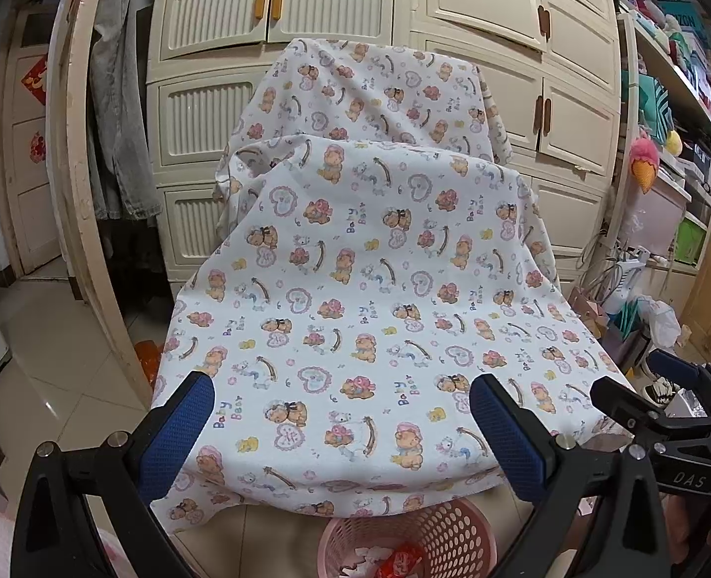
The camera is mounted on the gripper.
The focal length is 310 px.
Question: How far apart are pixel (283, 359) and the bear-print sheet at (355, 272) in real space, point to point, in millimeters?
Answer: 152 mm

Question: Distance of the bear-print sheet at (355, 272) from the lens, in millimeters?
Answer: 398 mm

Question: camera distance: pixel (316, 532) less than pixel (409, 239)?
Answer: no

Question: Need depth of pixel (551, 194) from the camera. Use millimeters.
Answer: 716 mm

